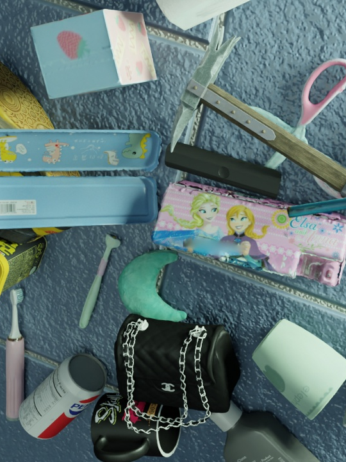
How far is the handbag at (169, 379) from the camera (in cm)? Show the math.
Edges: (117, 372), (240, 372)
Actual size ≈ 15.5 cm
Size in pixels = 240 − 117 = 123 px
Focal length ≈ 590 px
Distance = focal length × actual size ÷ size in pixels = 590 × 15.5 ÷ 123 = 74.3 cm
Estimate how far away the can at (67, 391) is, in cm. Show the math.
Edges: (26, 431), (100, 360)
Actual size ≈ 14.7 cm
Size in pixels = √((100 − 26)² + (431 − 360)²) = 103 px
Distance = focal length × actual size ÷ size in pixels = 590 × 14.7 ÷ 103 = 84.2 cm
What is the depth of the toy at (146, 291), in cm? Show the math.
Edges: (156, 250), (156, 319)
Actual size ≈ 9.1 cm
Size in pixels = 319 − 250 = 69 px
Distance = focal length × actual size ÷ size in pixels = 590 × 9.1 ÷ 69 = 77.8 cm
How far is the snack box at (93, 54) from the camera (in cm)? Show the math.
Edges: (38, 63), (148, 40)
Actual size ≈ 12.5 cm
Size in pixels = √((148 − 38)² + (63 − 40)²) = 112 px
Distance = focal length × actual size ÷ size in pixels = 590 × 12.5 ÷ 112 = 65.8 cm
